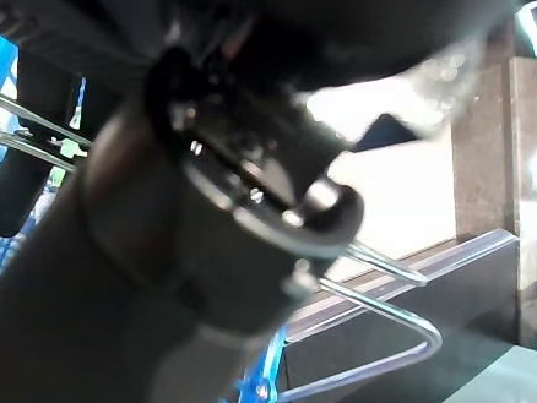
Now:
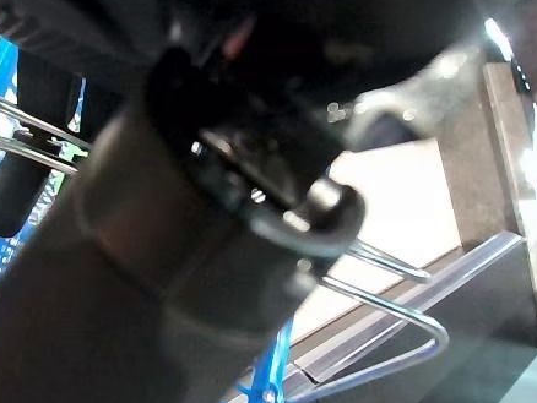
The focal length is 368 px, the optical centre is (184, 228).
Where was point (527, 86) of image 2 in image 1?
out of view
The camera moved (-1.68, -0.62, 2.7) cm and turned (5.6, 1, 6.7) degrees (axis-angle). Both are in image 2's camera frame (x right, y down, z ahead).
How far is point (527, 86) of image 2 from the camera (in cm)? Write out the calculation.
In image 1: out of view, so can't triangulate
Depth ≈ 102.0 cm
